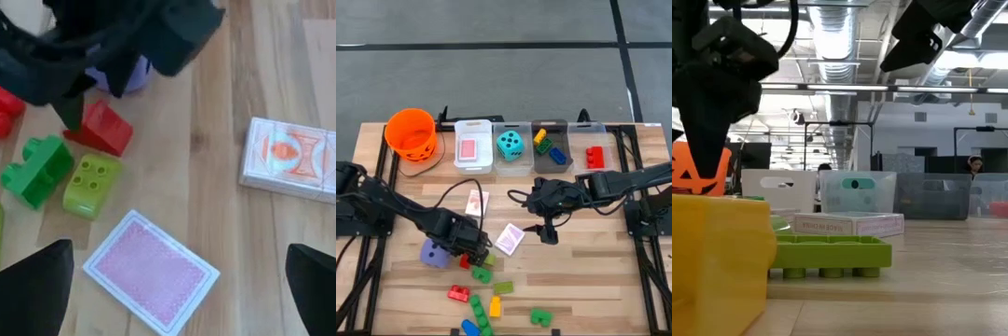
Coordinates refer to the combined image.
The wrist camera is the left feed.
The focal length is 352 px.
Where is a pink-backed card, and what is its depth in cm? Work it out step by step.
Pixel: (150, 273)
Endpoints: (104, 240), (195, 308)
Span in the image = sqrt((195 - 104)^2 + (308 - 240)^2) = 114 px
Actual span ≈ 9.1 cm
Distance = focal length * actual span / span in the image = 352 * 9.1 / 114 = 28.1 cm
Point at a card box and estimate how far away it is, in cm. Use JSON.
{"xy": [296, 161], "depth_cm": 31.7}
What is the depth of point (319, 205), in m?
0.318
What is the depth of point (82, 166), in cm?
32.0
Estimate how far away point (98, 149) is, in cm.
35.1
